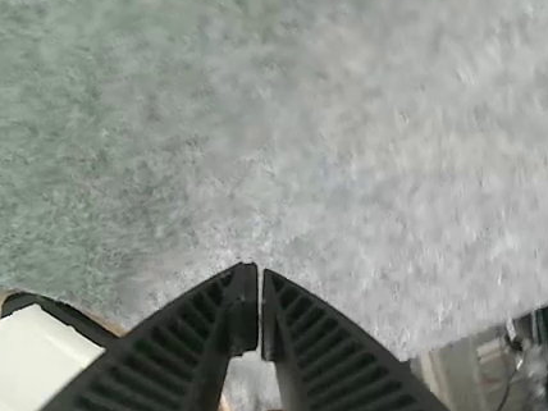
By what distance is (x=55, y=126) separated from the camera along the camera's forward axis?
8.45 inches

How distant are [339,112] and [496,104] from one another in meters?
0.068

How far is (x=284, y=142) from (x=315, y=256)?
51 mm

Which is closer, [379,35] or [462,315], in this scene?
[379,35]

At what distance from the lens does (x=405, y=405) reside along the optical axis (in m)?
0.089

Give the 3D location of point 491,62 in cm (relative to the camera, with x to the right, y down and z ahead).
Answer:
(8.9, -5.9, 23.3)

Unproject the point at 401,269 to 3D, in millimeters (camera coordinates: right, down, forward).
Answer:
(56, 28, 254)

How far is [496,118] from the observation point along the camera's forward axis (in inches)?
9.47

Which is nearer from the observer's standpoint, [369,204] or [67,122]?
[67,122]

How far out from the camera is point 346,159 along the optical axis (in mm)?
236

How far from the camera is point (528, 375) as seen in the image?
4.389 ft

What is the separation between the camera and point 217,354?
11.1cm

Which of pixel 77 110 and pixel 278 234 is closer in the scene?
pixel 77 110

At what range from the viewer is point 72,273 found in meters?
0.230

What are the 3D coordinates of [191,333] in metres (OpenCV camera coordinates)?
(-0.015, 0.024, 0.108)

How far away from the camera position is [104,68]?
212 millimetres

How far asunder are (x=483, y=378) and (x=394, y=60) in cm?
128.6

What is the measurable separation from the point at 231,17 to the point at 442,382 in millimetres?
1285

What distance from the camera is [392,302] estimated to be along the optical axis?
258 millimetres

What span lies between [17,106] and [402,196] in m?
0.154

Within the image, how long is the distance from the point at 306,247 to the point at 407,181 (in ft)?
0.169
